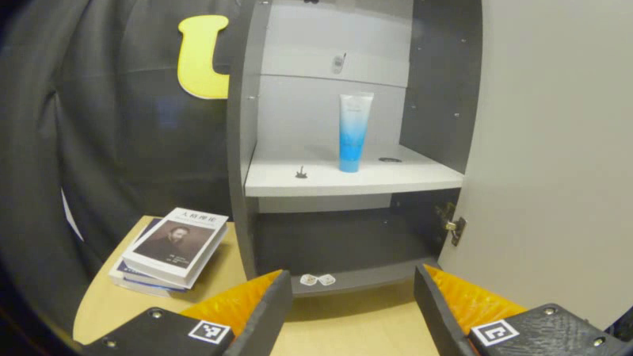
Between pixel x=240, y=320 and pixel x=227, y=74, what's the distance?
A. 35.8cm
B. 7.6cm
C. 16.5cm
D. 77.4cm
D
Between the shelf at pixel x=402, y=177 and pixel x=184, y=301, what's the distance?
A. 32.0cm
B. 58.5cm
B
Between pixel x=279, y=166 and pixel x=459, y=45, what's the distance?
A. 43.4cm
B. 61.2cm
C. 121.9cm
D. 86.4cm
A
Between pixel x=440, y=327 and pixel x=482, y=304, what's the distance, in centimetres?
2.5cm
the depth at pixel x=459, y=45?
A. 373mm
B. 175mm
A
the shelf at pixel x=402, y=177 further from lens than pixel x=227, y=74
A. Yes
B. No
B
